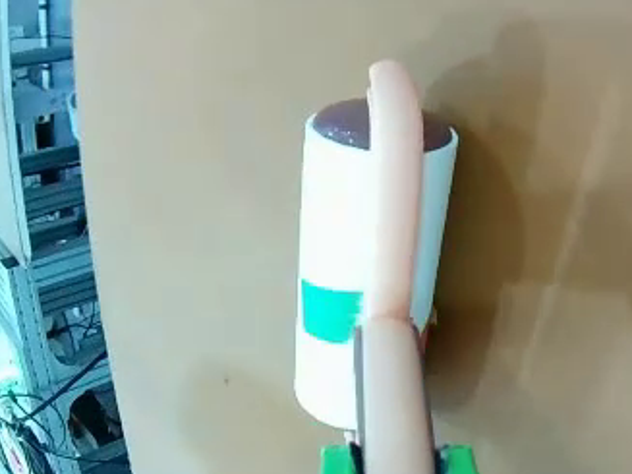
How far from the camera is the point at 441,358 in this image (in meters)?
0.234

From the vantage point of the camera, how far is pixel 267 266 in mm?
311

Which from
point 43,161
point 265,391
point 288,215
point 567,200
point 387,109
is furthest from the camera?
point 43,161

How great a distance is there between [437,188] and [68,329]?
4.756 feet

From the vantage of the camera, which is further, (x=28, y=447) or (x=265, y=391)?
(x=28, y=447)

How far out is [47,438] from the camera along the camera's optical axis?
1.449m

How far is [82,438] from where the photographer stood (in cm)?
159.8

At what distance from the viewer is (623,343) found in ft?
0.578

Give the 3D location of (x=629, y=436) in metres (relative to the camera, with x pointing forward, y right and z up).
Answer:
(0.180, 0.089, -0.056)

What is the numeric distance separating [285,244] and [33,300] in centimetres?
120.2

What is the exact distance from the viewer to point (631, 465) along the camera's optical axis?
0.180 m

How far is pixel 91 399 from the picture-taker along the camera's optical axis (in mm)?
1755

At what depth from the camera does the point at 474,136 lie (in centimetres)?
20.3

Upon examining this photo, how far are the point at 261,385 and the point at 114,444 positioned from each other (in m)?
1.456

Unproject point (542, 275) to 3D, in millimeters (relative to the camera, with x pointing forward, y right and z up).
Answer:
(194, 65, -10)

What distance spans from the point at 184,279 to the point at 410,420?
0.255m

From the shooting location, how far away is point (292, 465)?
340 mm

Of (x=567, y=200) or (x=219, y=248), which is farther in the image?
(x=219, y=248)

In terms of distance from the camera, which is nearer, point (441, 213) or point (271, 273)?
point (441, 213)

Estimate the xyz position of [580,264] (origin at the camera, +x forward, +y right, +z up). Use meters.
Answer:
(0.182, 0.072, -0.006)

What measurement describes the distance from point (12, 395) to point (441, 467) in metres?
1.483

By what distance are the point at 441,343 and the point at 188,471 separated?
0.293 meters

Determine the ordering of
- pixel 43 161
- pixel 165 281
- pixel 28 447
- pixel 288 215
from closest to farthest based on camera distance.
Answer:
pixel 288 215 → pixel 165 281 → pixel 28 447 → pixel 43 161
